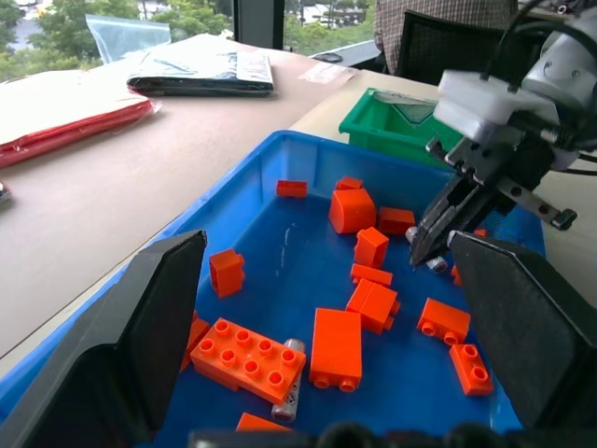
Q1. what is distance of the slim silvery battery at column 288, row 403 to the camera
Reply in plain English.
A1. By my estimate, the slim silvery battery at column 288, row 403 is 7.3in from the camera.

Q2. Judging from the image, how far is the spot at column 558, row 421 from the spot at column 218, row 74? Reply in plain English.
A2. The spot at column 558, row 421 and the spot at column 218, row 74 are 22.4in apart.

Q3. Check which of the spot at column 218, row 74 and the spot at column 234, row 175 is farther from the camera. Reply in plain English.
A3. When the spot at column 218, row 74 and the spot at column 234, row 175 are compared by camera distance, the farther is the spot at column 218, row 74.

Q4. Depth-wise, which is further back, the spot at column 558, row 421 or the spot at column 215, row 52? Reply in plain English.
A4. In this photo, of the spot at column 558, row 421 and the spot at column 215, row 52, the more distant one is the spot at column 215, row 52.

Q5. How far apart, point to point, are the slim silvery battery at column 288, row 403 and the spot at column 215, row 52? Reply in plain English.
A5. A straight line from the slim silvery battery at column 288, row 403 to the spot at column 215, row 52 would be 23.7in long.

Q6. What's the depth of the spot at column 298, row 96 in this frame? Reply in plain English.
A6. The camera is separated from the spot at column 298, row 96 by 22.3in.

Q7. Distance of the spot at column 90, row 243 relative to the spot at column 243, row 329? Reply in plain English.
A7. Straight-line distance, the spot at column 243, row 329 to the spot at column 90, row 243: 6.4in.

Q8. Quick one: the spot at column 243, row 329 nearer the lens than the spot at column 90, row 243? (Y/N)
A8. Y

